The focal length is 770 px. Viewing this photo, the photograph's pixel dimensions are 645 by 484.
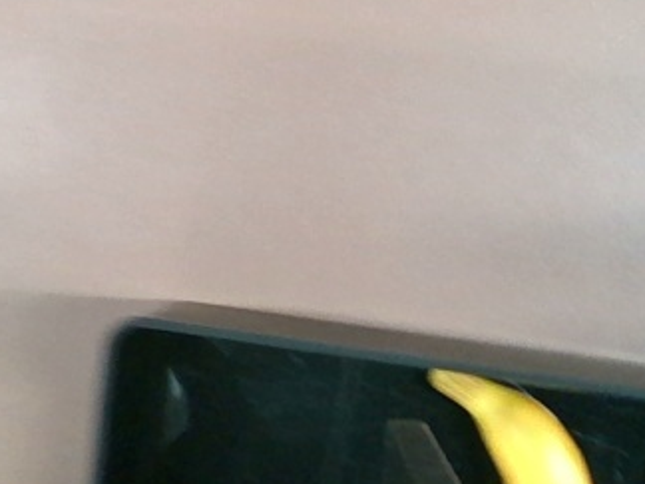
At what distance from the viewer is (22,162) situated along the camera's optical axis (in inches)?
16.00

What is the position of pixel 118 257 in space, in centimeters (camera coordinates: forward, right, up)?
(41.4, -11.2, -0.9)

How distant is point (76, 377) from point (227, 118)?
0.17m

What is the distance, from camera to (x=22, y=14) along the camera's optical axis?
1.310ft

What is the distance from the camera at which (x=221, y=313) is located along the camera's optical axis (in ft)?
1.25

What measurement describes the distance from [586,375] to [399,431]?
0.23 metres

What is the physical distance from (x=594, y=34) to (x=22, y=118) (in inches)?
12.10

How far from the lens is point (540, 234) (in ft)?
1.39

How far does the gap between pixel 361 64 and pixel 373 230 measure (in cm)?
8.8

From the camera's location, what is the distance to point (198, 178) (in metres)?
0.41

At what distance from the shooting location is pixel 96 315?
16.39 inches

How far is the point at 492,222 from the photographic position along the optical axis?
0.42 m

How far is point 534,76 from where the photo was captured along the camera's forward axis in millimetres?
415

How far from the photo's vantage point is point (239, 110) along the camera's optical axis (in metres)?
0.41

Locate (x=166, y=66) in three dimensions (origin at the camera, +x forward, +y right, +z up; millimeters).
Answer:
(406, -85, 95)

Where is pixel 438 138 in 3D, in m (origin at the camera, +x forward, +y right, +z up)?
(0.416, 0.060, 0.055)

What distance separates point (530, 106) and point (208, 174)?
0.566 ft

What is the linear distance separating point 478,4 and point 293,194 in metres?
0.14
